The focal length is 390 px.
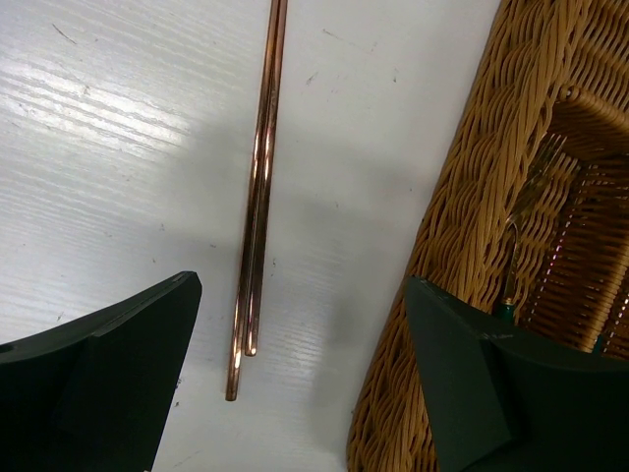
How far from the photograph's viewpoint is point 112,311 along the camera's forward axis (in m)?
0.101

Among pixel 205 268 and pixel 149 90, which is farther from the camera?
pixel 205 268

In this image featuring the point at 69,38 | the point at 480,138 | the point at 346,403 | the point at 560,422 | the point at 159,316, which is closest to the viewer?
the point at 560,422

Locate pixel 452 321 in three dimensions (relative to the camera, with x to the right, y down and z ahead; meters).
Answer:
(0.035, 0.021, 0.099)

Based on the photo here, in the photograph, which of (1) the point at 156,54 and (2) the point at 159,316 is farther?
(1) the point at 156,54

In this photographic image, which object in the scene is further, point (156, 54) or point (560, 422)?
point (156, 54)

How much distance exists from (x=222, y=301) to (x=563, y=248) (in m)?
0.225

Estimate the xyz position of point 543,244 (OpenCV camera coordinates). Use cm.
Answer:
(15.8, 0.3, 26.5)

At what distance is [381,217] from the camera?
0.234 meters

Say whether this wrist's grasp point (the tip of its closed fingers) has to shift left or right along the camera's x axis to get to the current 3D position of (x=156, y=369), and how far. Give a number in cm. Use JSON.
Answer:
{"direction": "left", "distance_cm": 4.1}

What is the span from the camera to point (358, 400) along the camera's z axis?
25.6 cm

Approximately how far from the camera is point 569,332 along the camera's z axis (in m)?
0.234

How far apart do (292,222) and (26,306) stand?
140 mm

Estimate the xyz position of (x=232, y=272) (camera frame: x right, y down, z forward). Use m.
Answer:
(-0.046, 0.019, 0.215)

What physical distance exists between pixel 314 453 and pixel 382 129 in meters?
0.212

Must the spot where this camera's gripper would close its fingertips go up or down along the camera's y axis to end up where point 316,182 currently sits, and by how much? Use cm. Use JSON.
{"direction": "up", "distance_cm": 4.9}

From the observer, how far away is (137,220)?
0.196 meters

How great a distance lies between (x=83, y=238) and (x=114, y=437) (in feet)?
0.427

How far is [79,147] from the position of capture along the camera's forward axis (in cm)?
18.2

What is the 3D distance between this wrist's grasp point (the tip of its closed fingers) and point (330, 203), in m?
0.084

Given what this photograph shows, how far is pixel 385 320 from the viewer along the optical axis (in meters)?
0.250

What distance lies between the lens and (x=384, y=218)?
235mm

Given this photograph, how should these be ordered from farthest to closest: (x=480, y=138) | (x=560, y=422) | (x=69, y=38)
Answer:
(x=480, y=138), (x=69, y=38), (x=560, y=422)

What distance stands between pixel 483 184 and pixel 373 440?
0.162 meters

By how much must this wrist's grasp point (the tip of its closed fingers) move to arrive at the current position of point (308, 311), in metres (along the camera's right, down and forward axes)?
(0.002, 0.027, 0.083)

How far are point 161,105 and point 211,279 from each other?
0.093 m

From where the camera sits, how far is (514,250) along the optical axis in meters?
0.255
